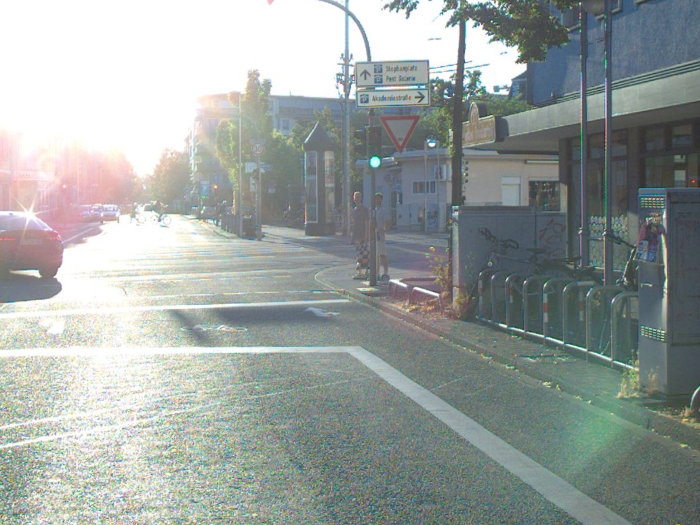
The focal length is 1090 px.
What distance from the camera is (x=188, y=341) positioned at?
13007 millimetres

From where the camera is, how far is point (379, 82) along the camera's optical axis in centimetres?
2193

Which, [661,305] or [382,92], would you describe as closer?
[661,305]

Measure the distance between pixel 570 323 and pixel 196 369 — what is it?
569 centimetres

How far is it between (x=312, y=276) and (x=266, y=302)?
7.10 metres

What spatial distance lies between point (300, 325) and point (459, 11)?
16.2ft

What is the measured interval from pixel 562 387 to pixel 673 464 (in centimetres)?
314

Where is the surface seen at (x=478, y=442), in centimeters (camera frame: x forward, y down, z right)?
(747, 116, 87)

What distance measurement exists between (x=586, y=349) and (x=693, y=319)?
92.7 inches

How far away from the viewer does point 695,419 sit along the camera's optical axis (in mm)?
8184

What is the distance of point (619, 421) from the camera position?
8.30 m

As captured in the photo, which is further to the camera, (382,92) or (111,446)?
(382,92)

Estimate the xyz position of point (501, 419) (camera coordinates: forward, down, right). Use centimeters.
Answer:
(834, 113, 115)

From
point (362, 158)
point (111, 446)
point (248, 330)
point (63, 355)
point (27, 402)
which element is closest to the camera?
point (111, 446)

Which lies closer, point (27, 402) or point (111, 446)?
point (111, 446)

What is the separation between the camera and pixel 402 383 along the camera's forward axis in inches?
397

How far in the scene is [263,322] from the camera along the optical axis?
15264mm

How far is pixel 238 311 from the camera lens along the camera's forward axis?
54.8ft

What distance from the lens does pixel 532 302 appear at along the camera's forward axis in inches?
510

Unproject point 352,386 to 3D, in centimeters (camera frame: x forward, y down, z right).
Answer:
(981, 105, 2)

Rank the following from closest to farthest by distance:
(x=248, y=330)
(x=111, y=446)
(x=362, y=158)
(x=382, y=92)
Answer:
(x=111, y=446) < (x=248, y=330) < (x=382, y=92) < (x=362, y=158)

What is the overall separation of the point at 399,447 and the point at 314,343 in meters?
5.79

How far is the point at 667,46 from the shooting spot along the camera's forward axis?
1921 cm
